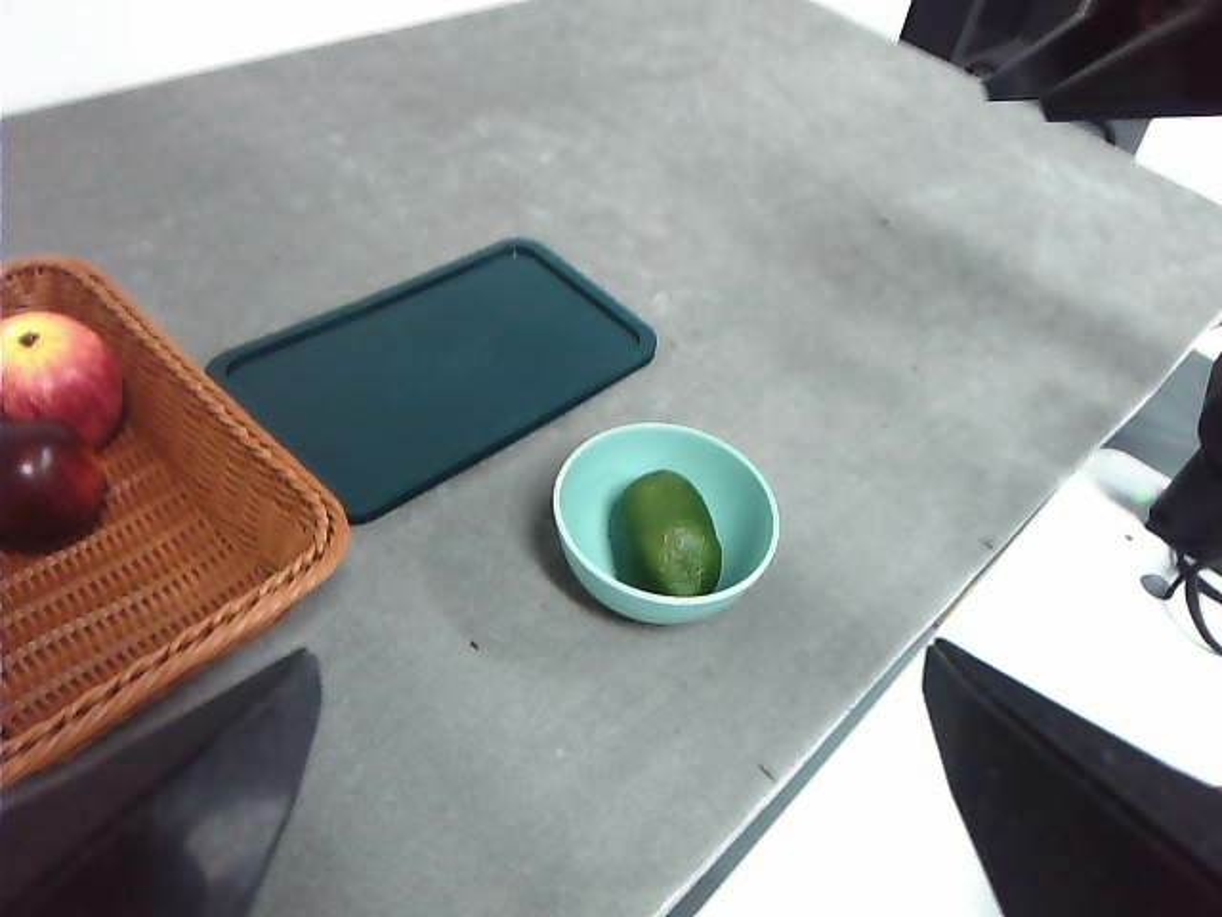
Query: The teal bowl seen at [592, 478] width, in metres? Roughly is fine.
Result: I'd say 0.12 metres.
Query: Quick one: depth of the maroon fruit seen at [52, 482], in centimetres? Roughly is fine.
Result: Close to 41 centimetres.
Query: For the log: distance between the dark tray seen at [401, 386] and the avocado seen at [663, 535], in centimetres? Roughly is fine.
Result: Just about 22 centimetres.
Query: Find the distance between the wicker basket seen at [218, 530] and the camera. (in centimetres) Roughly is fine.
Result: Somewhere near 46 centimetres.
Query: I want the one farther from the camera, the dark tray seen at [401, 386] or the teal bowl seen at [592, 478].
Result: Farther: the dark tray
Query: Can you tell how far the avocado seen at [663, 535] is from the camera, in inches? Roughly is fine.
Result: 18 inches, roughly.
